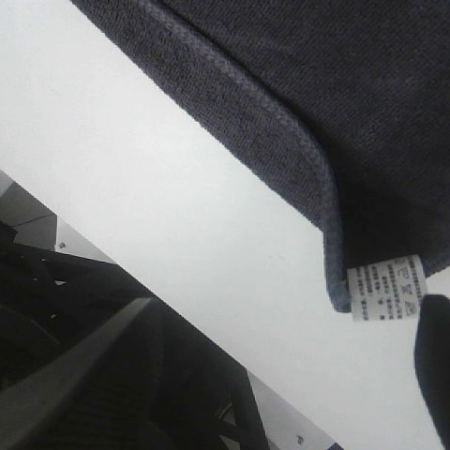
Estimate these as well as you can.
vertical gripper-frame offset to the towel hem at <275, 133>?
up by 38 millimeters
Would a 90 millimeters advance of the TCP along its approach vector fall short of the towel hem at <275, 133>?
no
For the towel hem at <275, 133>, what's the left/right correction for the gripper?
left by 3 millimeters
